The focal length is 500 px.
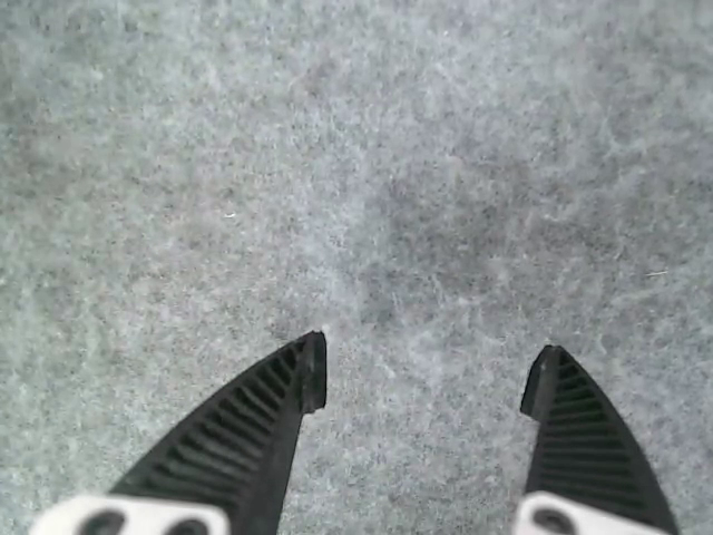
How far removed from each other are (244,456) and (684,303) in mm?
136

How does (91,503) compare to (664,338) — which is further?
(664,338)

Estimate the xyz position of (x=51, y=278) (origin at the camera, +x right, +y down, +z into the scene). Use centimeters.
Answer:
(-10.4, 0.3, 16.6)

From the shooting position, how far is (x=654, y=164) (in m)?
0.147

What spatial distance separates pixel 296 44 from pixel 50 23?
7.7cm

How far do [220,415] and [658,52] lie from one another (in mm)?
149

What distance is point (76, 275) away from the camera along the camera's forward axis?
165mm

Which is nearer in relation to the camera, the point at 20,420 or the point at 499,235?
the point at 499,235

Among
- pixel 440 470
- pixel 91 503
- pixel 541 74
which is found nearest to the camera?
pixel 91 503

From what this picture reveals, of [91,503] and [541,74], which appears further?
[541,74]

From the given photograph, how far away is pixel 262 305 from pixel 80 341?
0.063m

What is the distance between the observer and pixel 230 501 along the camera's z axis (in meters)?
0.076

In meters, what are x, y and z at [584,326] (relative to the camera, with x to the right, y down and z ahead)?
(0.067, 0.018, 0.155)

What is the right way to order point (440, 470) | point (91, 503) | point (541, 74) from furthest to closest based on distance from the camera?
point (440, 470), point (541, 74), point (91, 503)

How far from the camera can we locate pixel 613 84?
0.144 meters

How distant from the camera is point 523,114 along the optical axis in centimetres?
14.7

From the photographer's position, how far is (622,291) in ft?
0.502

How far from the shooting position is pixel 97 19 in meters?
0.151

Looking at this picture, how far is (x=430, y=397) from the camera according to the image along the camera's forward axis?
16.3 cm

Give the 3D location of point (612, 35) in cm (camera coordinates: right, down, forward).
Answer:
(6.9, -6.6, 14.2)

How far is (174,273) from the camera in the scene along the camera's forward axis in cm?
16.3

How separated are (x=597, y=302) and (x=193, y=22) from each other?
0.485 ft

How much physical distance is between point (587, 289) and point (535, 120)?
53mm
